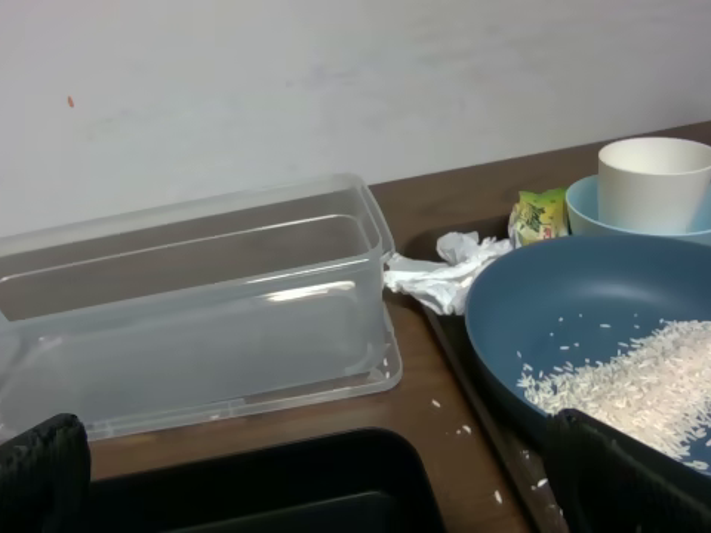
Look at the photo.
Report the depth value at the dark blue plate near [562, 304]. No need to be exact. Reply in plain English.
That's 36 centimeters.
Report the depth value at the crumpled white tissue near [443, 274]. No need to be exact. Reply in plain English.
That's 37 centimeters.
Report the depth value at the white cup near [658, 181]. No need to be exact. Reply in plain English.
That's 36 centimeters.
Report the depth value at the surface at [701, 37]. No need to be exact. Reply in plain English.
That's 63 centimeters.
